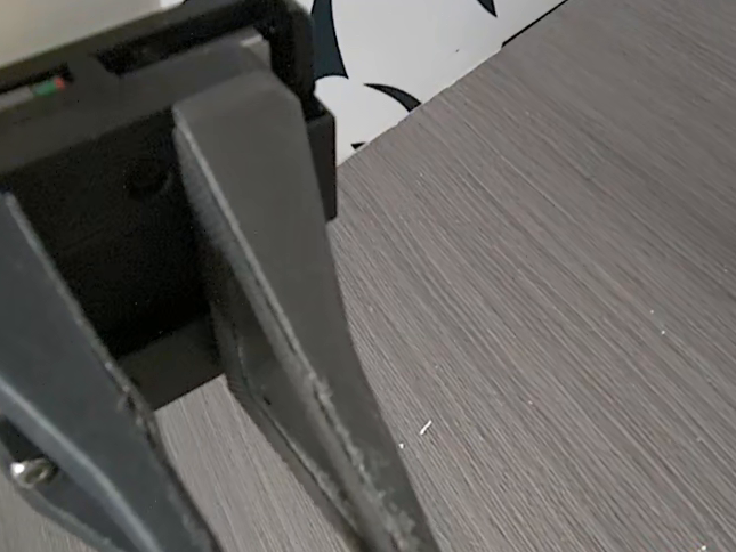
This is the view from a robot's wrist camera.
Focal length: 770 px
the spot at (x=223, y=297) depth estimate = 14 cm
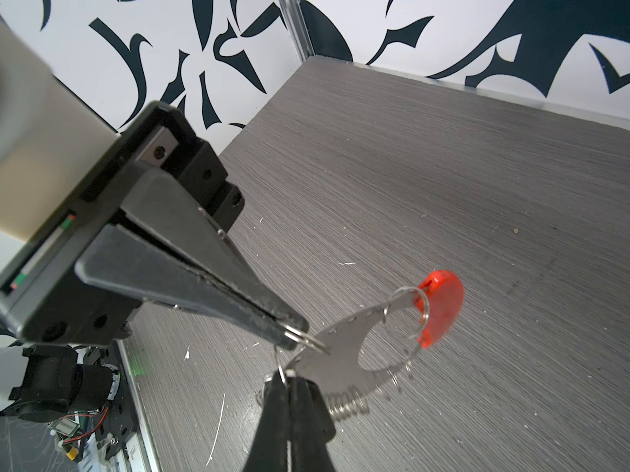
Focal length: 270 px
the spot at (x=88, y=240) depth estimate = 9 cm
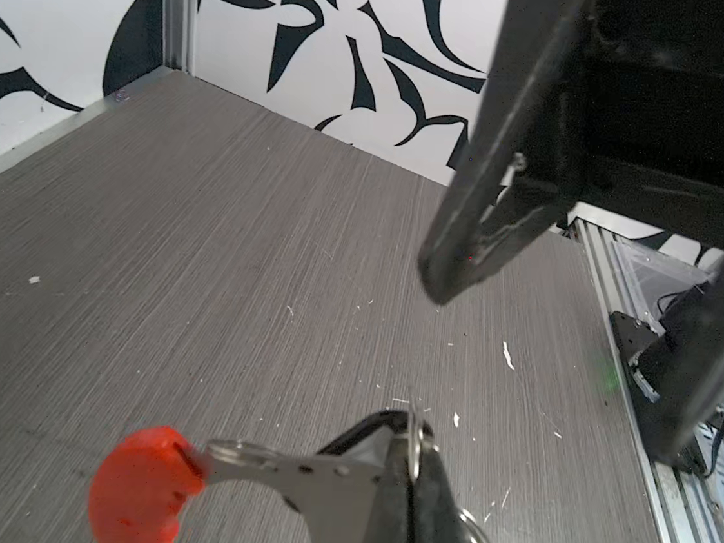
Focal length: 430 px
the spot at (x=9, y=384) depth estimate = 34 cm
